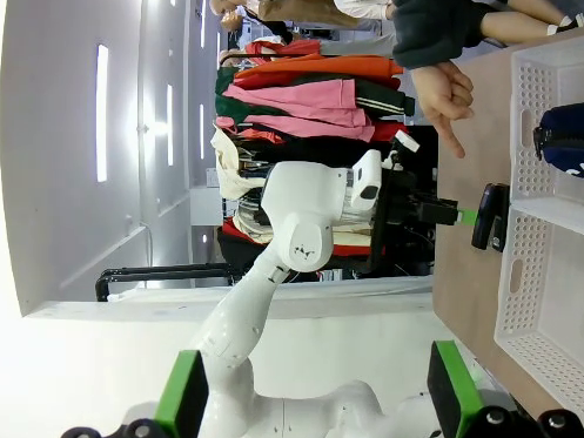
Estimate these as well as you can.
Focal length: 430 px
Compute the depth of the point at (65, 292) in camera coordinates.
2.34 m
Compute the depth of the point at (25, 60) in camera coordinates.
1.90 m
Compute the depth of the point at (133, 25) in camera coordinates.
3.54 m
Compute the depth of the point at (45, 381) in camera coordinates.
1.82 m
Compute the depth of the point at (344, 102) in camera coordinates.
1.71 m
